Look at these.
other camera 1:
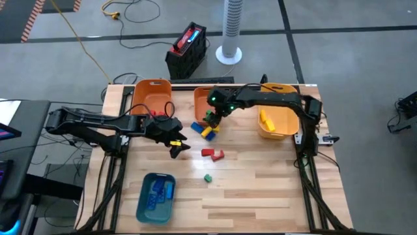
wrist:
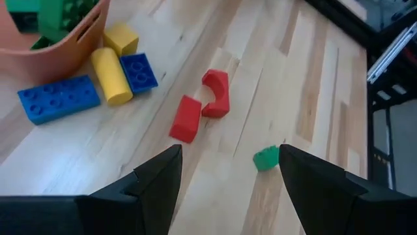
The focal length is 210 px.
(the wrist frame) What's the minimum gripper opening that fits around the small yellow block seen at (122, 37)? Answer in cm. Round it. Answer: Roughly 4cm
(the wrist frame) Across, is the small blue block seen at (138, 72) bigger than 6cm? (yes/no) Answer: No
